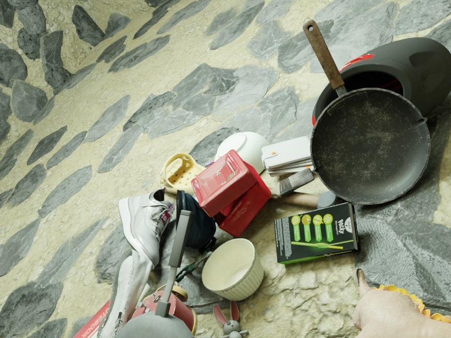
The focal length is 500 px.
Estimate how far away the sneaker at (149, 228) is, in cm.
119.3
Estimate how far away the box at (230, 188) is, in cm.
104.0
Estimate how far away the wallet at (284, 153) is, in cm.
107.4
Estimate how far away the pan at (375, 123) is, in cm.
88.6
